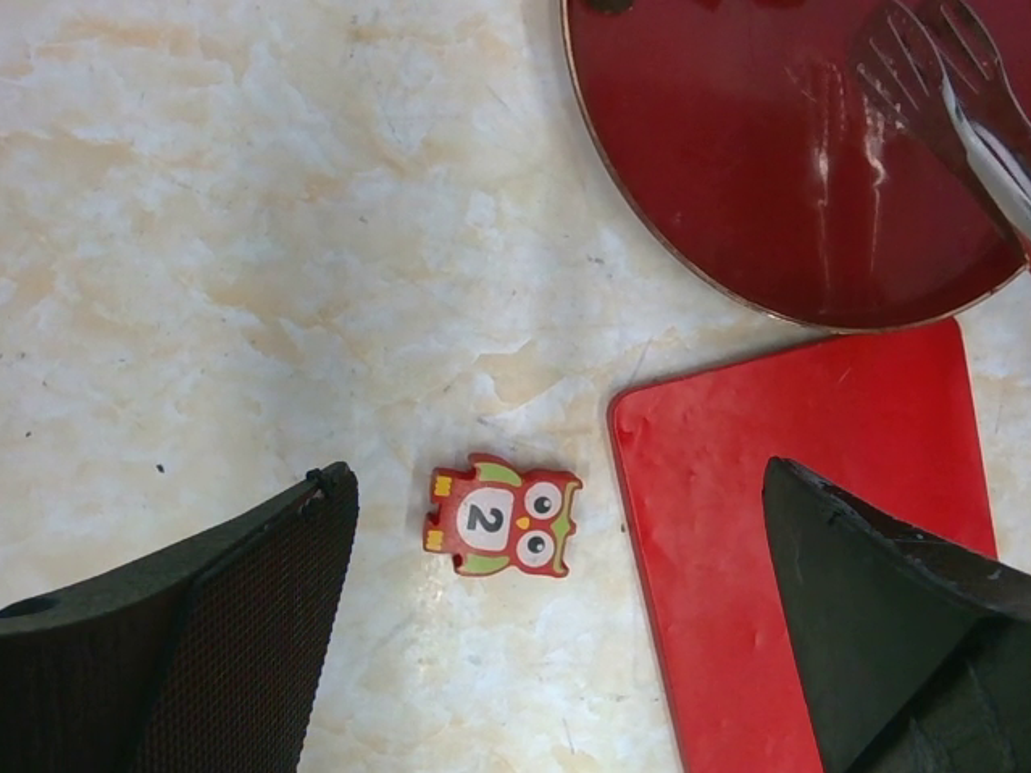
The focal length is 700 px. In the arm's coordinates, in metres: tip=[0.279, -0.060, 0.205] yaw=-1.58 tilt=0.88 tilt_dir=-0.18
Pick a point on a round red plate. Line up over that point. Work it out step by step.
Round red plate: at (783, 189)
Where the gripper would land: (479, 423)
Offset right in the image ≈ 0.154 m
Offset up in the image ≈ 0.118 m
Image right, in the arm's axes = (cos(yaw), sin(yaw)) = (cos(-1.58), sin(-1.58)) = (-0.009, -1.000)
Image up, in the arm's axes = (-sin(yaw), cos(yaw)) = (1.000, -0.009)
Move = offset right × image right + offset up × image up = 0.154 × (-0.009, -1.000) + 0.118 × (1.000, -0.009) = (0.117, -0.155) m
Goal = tip + move = (0.279, -0.060) + (0.117, -0.155) = (0.396, -0.215) m
Distance to move = √(0.117² + (-0.155)²) = 0.194 m
Lined up before moving (within 0.02 m)? 0.194 ≥ 0.02, so no
